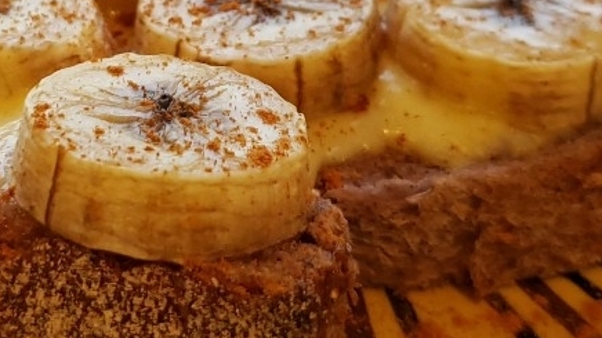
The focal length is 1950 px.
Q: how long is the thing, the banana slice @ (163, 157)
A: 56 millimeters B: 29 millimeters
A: B
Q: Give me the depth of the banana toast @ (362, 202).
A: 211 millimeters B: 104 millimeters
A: A
